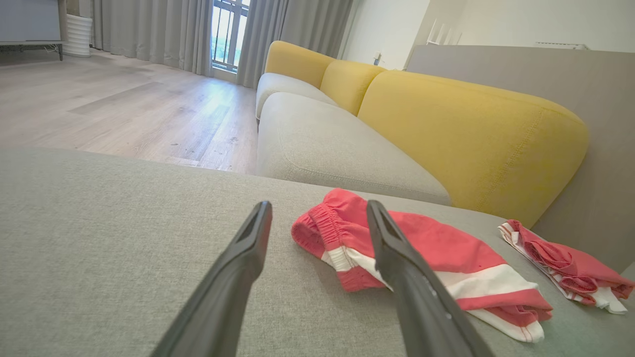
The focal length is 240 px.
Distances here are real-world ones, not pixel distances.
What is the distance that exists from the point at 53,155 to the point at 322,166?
0.474m

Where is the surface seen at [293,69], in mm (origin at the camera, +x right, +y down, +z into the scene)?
(-247, -1258, 2537)

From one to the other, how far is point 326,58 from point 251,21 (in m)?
1.247

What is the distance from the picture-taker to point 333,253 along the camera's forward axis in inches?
8.05

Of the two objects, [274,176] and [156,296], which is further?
[274,176]

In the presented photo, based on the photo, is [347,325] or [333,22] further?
[333,22]

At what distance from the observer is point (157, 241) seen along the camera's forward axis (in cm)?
21.5

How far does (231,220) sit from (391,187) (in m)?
0.488

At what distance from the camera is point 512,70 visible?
994 millimetres

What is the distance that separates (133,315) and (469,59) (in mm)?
1582

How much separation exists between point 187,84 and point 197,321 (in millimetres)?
2966

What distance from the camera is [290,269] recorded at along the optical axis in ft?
0.750

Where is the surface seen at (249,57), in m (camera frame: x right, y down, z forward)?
(-0.891, -1.739, 3.164)

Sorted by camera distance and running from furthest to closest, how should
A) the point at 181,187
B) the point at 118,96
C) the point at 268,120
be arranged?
the point at 118,96 → the point at 268,120 → the point at 181,187

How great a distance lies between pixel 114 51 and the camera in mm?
2789

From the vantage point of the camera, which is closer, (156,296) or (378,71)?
(156,296)

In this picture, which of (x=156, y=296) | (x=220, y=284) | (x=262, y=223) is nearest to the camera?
(x=220, y=284)

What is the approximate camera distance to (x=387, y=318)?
0.696 ft

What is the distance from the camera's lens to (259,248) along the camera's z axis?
86 mm

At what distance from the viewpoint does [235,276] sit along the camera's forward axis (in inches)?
2.81

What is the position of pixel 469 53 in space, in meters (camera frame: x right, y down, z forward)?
(0.785, -0.701, 1.223)

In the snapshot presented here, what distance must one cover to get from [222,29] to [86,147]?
2872mm

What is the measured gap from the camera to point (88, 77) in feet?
5.780
